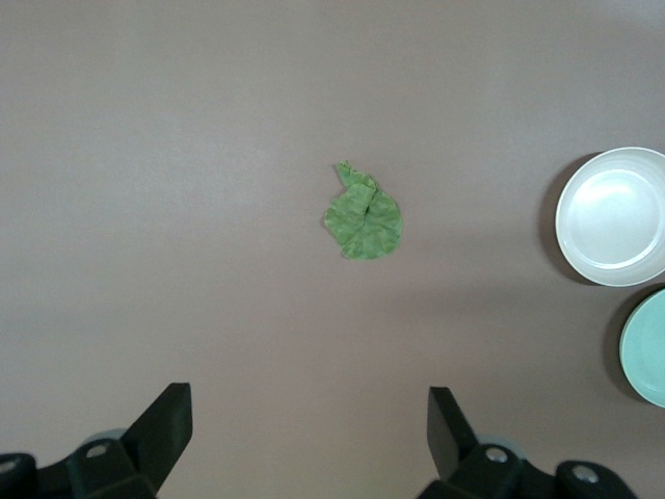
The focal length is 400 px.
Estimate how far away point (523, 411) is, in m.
0.628
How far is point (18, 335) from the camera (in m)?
0.612
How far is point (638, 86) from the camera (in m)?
0.570
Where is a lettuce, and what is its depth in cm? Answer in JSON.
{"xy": [361, 218], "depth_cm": 58.6}
